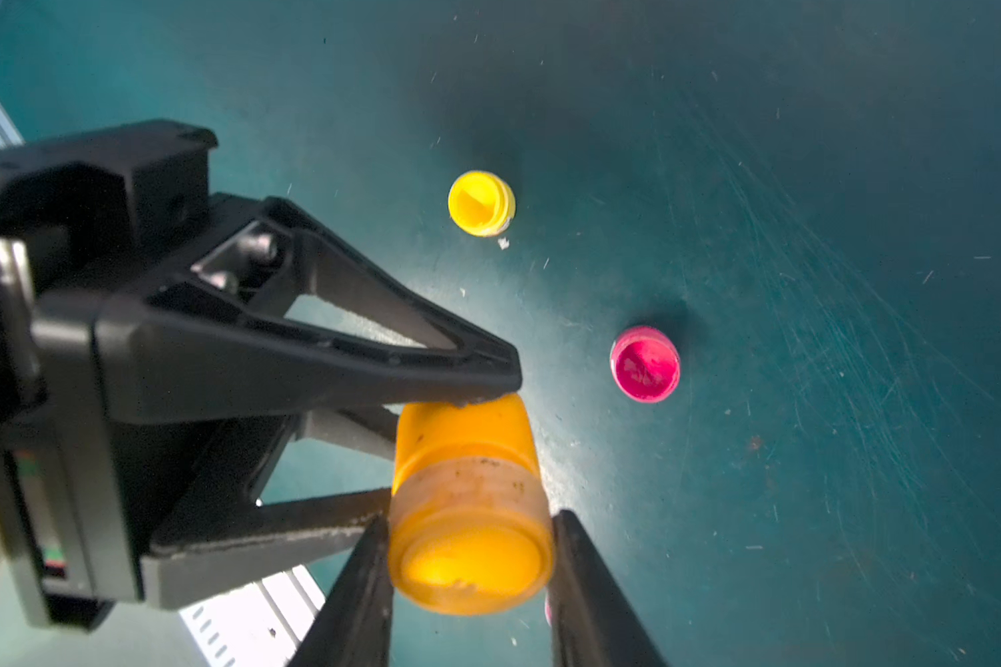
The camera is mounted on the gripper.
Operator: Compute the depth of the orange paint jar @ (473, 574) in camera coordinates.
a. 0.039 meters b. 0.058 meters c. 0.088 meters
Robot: c
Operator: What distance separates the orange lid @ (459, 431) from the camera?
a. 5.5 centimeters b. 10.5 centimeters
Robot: b
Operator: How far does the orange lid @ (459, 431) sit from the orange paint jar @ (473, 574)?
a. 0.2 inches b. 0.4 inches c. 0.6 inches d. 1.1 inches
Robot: d
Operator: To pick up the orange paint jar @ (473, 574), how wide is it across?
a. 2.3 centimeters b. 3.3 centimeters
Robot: b
